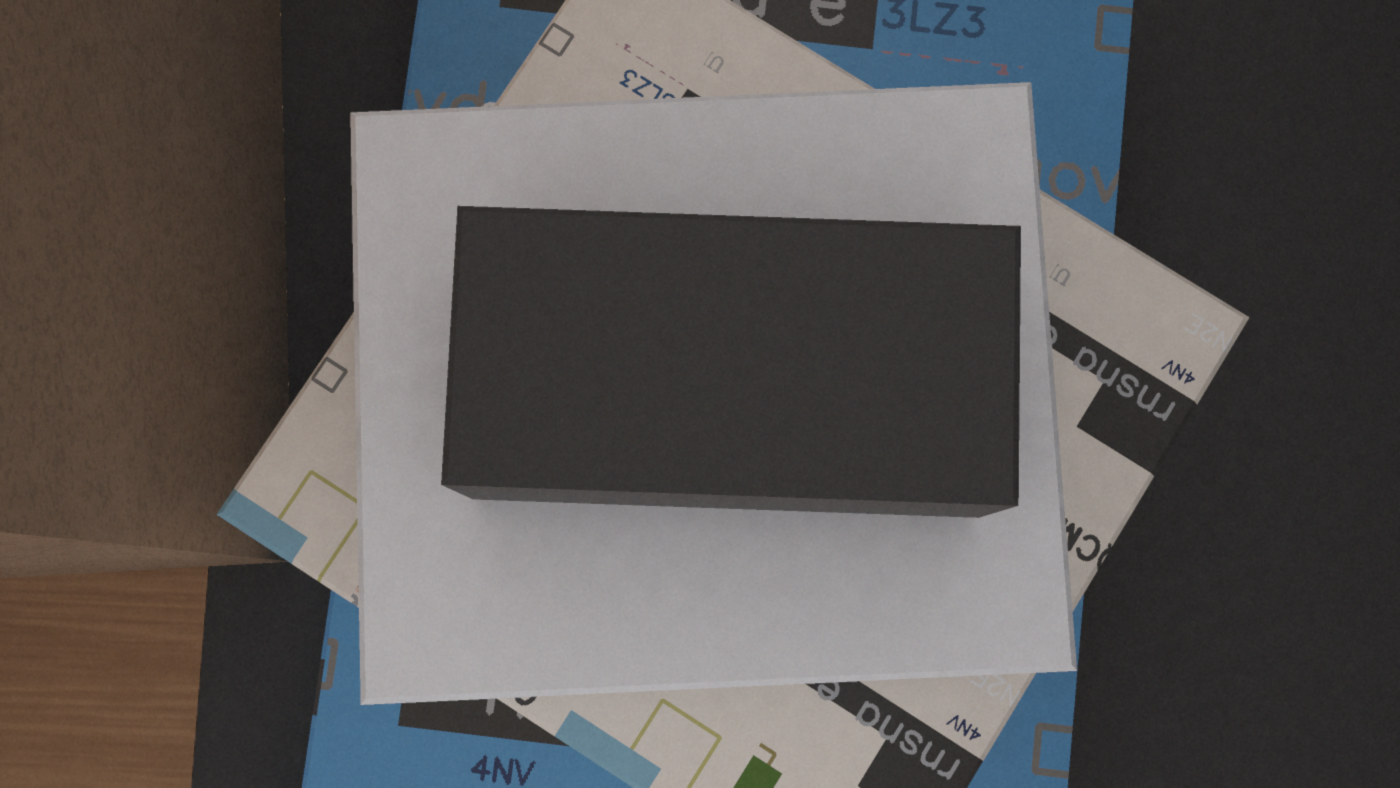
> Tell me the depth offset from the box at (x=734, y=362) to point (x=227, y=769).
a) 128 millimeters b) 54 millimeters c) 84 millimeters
a
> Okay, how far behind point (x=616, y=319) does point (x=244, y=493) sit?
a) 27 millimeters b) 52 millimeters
b
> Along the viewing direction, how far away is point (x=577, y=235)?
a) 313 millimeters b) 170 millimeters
b
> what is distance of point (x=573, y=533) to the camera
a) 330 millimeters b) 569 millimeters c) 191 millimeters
c
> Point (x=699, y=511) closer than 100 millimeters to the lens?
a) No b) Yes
a
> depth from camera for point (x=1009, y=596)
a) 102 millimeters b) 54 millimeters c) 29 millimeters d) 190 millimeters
d
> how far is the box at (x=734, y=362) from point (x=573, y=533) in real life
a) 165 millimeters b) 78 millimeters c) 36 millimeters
c
